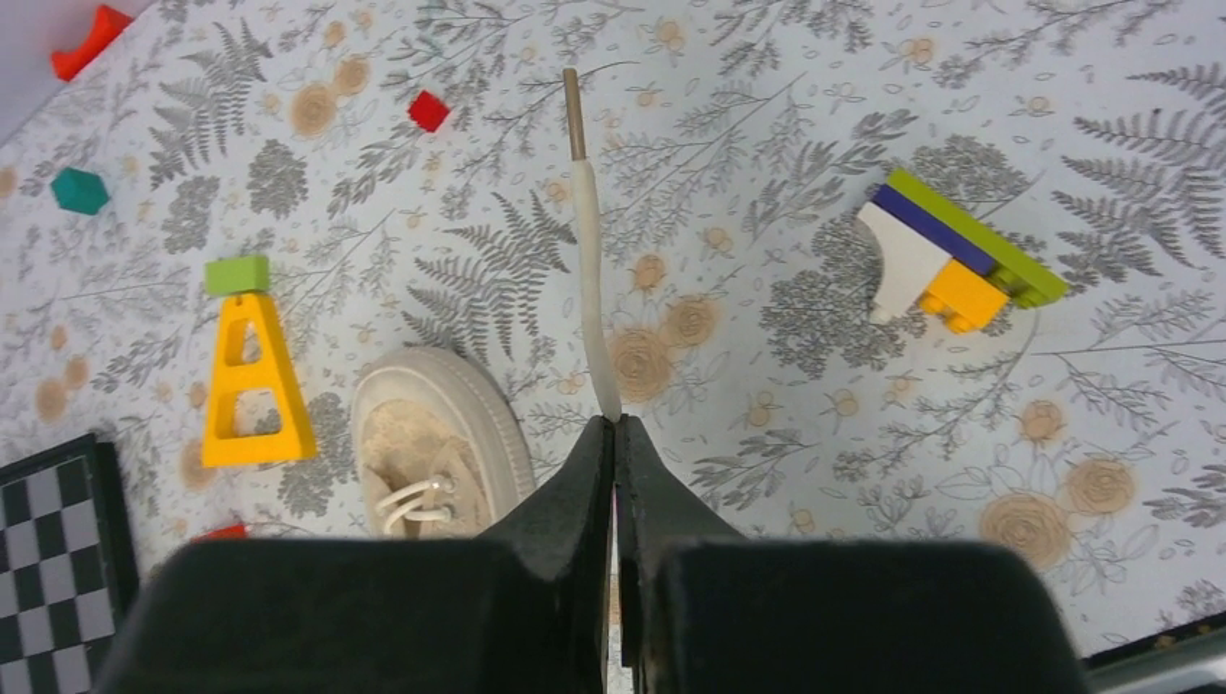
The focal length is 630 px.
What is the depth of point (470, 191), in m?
0.42
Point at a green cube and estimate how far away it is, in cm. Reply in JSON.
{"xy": [236, 275], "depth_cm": 46.2}
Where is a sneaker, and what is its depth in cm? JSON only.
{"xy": [444, 473], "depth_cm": 36.0}
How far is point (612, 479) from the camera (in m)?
0.11
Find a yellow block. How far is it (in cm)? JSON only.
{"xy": [249, 310], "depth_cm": 45.5}
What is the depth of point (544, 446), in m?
0.40
